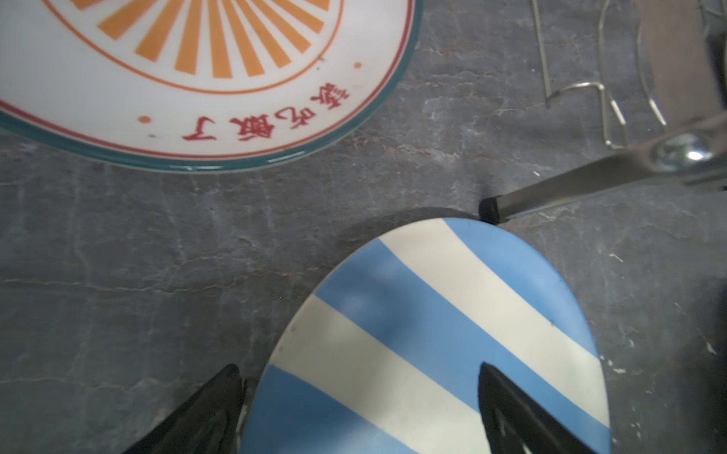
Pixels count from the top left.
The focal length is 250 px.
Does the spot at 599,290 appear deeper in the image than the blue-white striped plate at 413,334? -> Yes
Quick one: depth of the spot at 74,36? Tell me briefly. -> Roughly 9.2 centimeters.
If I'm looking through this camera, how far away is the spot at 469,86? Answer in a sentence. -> The depth is 16.0 centimeters.
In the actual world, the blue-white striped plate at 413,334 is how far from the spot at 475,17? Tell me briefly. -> Looks like 19.2 centimeters.
